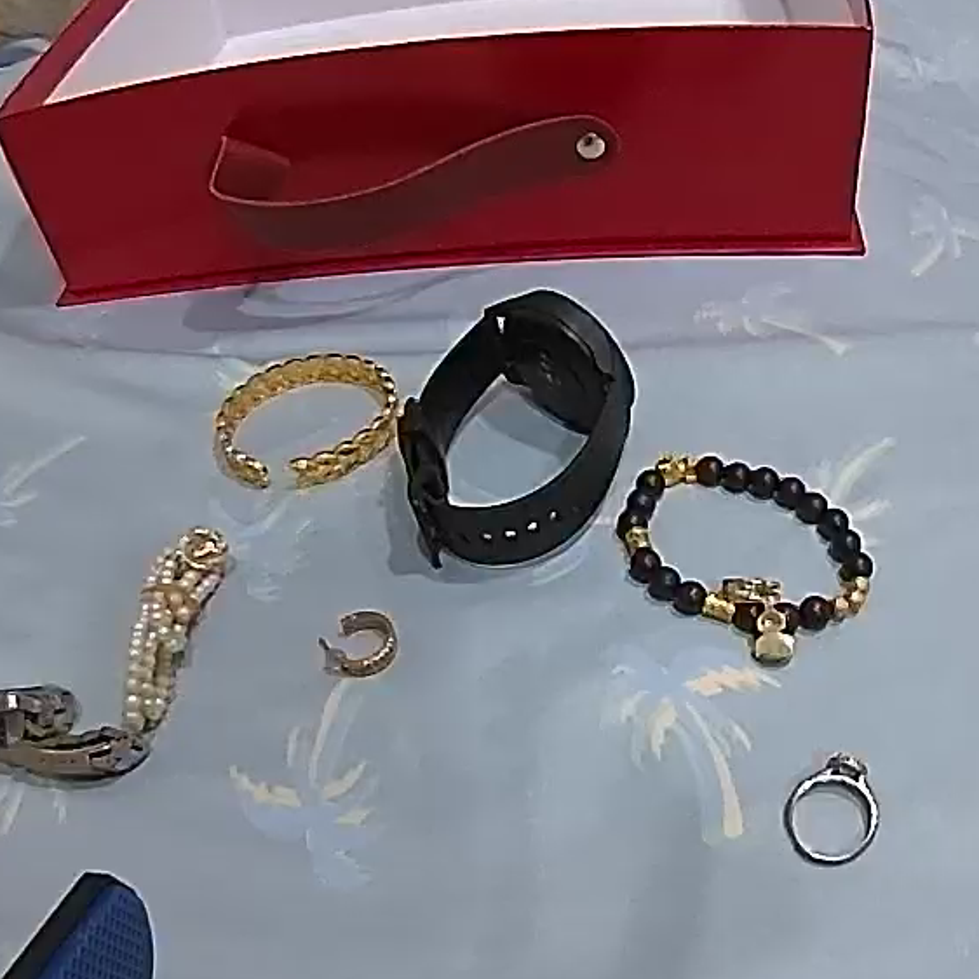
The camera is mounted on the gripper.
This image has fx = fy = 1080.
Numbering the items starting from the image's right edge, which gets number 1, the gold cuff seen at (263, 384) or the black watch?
The black watch
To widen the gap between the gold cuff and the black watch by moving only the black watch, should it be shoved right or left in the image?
Right
